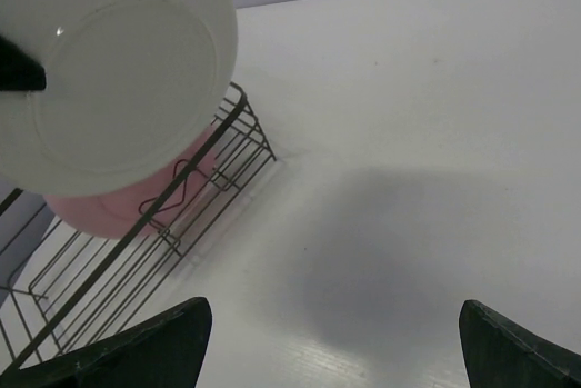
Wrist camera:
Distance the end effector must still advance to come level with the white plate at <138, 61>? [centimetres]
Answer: The white plate at <138, 61>: 18.0 centimetres.
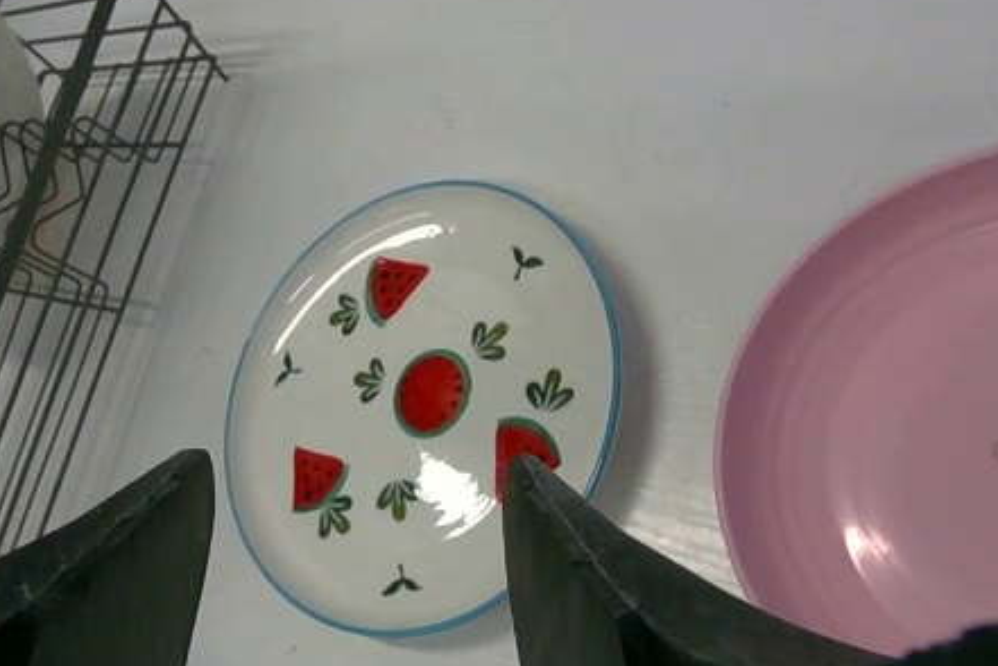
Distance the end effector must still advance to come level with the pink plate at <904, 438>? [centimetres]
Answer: The pink plate at <904, 438>: 8.6 centimetres.
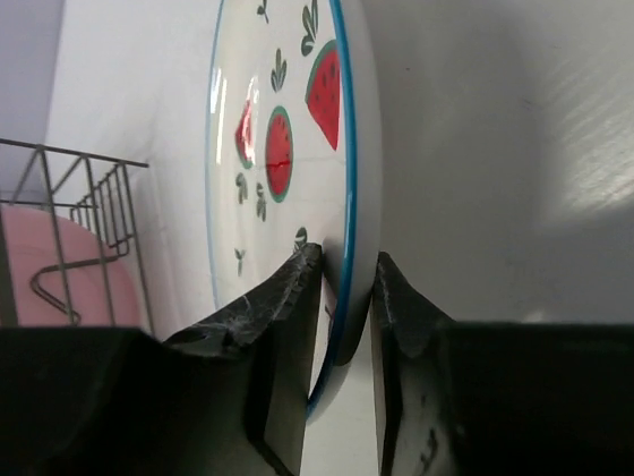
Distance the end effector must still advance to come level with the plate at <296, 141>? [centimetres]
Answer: The plate at <296, 141>: 7.0 centimetres.
